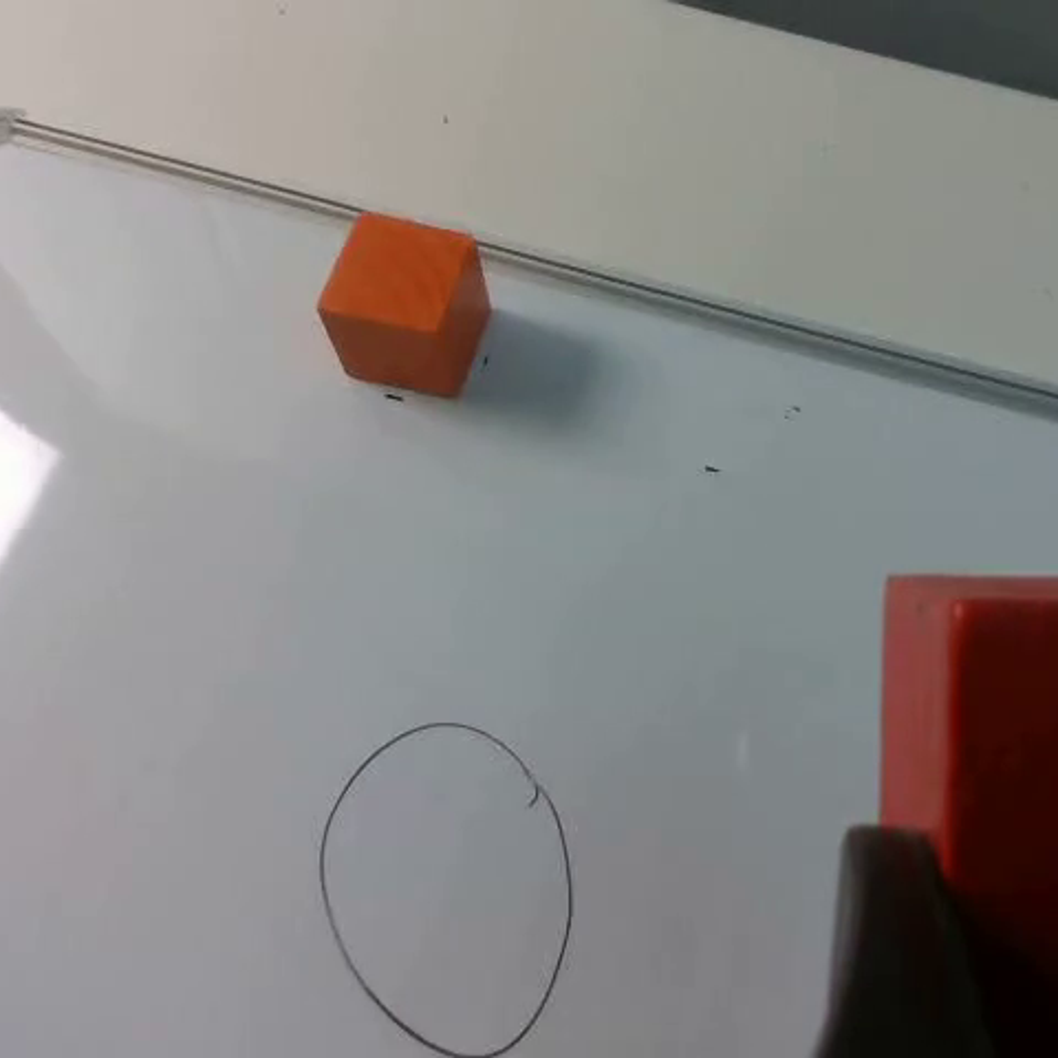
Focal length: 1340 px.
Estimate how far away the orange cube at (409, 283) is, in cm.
55.9
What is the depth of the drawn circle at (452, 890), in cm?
49.0
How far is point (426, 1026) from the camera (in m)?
0.474
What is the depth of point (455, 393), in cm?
57.2
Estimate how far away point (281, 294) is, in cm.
59.7
